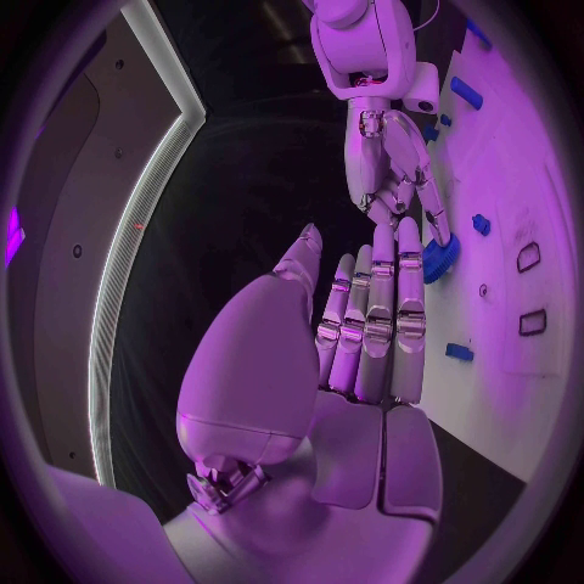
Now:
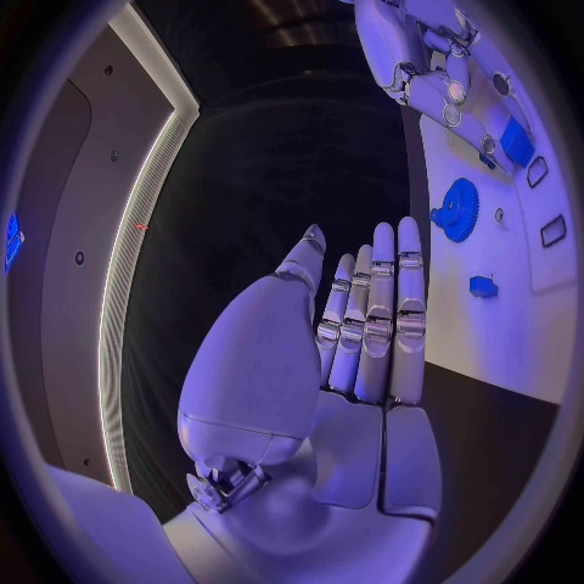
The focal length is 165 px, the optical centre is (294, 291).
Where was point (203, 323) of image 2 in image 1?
[196, 331]
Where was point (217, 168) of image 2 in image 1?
[219, 177]
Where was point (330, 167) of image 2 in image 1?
[329, 191]
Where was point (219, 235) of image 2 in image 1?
[216, 246]
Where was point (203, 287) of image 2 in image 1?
[198, 296]
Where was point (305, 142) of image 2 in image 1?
[307, 163]
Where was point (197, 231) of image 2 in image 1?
[195, 239]
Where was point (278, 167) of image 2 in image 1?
[278, 185]
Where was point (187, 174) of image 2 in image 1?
[190, 179]
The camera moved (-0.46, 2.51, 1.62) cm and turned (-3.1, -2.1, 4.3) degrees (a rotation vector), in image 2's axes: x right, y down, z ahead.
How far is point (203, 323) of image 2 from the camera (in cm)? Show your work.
In image 1: (196, 331)
Lens distortion: too large to triangulate
Depth by eye: about 64.7 cm
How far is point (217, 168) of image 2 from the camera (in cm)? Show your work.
In image 1: (219, 177)
Lens distortion: too large to triangulate
Depth by eye: about 77.9 cm
